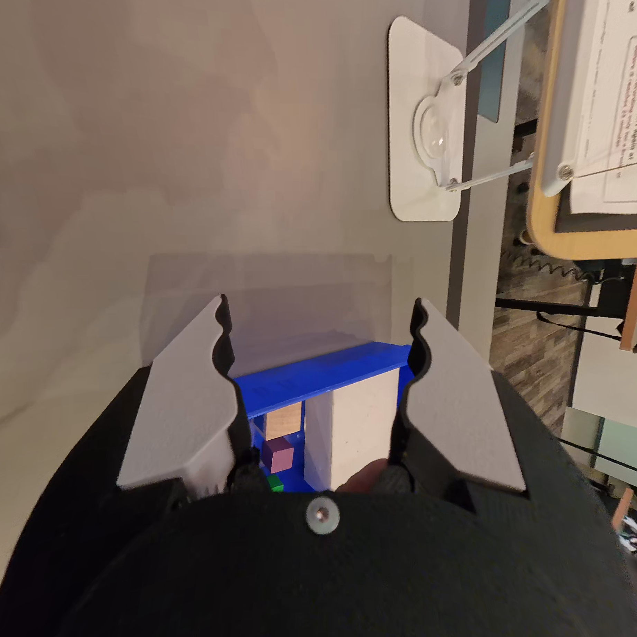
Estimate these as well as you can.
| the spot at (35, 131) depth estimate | 184 millimeters |
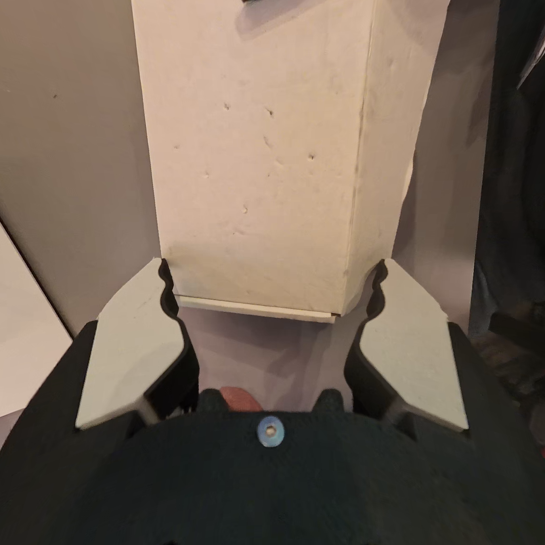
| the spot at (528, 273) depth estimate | 275 millimeters |
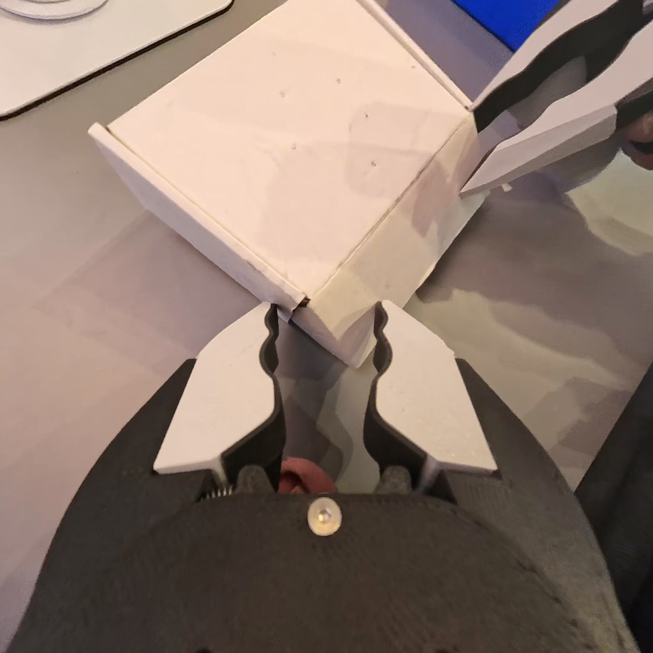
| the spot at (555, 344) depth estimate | 183 millimeters |
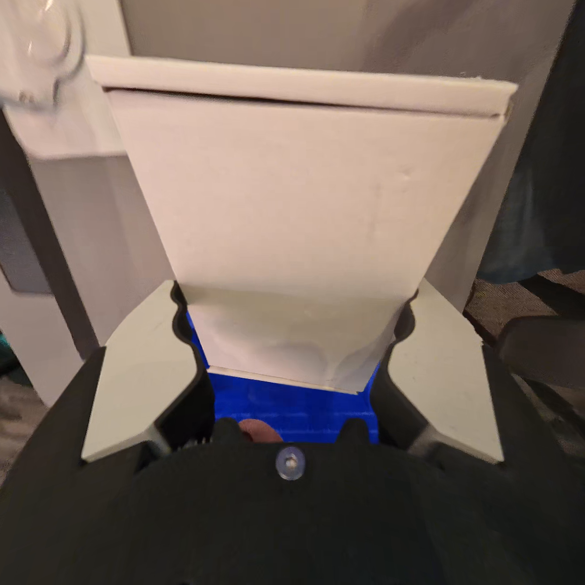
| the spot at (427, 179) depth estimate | 70 millimeters |
